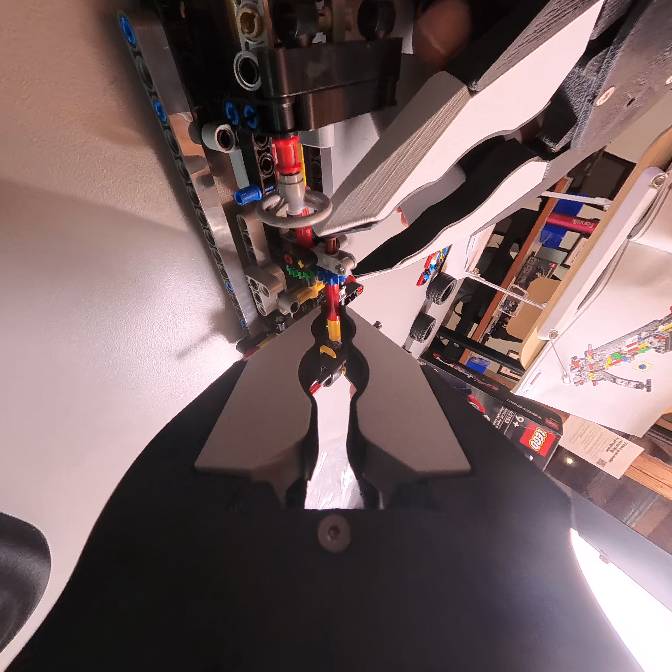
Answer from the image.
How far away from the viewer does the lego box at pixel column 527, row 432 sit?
about 475 mm
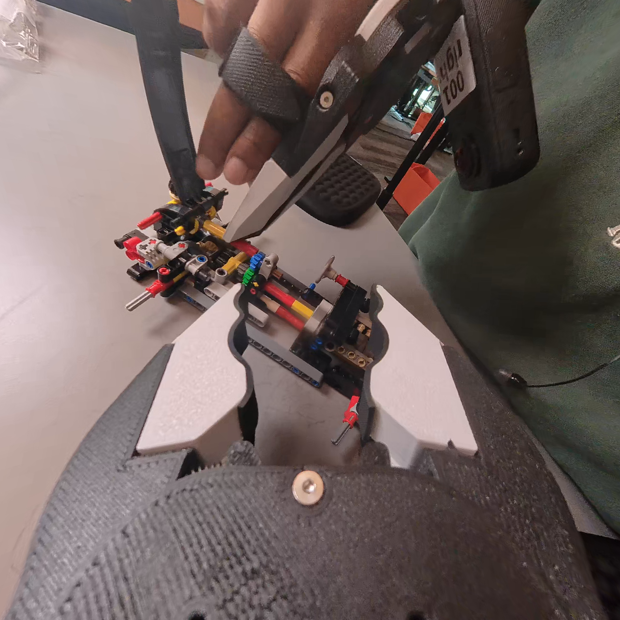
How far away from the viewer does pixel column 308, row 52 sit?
about 115 mm
